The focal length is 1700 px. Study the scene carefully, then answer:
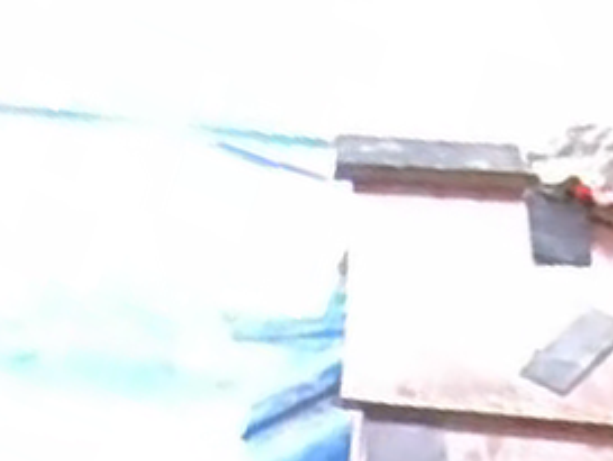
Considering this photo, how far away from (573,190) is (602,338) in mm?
195

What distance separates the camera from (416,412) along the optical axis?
1302 millimetres

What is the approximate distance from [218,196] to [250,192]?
0.053 meters

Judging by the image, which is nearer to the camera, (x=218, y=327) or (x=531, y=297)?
(x=531, y=297)

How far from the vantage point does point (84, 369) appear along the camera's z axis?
2.266 meters

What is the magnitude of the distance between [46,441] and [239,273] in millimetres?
488

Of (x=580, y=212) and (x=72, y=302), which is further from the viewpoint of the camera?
(x=72, y=302)

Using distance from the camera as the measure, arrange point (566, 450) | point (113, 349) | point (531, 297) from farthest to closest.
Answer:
1. point (113, 349)
2. point (531, 297)
3. point (566, 450)

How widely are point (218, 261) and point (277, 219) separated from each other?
153 millimetres

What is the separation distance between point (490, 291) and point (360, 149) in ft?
0.707

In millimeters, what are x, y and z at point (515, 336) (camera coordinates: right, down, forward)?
(165, 84, 1377)

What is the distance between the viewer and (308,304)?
246.7 cm

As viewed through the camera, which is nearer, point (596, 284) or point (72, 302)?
point (596, 284)

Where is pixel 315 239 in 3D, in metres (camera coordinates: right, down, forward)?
(0.013, 0.014, 2.595)

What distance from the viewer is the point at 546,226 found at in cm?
151.7

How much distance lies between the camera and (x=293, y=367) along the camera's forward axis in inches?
92.36

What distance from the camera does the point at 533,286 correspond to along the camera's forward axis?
1.441 meters

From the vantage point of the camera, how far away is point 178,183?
8.739 feet

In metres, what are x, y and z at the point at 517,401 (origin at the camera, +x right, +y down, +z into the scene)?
(0.159, 0.130, 1.318)

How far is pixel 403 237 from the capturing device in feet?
4.857

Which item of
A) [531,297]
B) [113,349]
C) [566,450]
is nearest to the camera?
[566,450]

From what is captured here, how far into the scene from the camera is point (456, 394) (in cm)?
131.7

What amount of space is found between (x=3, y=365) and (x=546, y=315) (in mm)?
1020
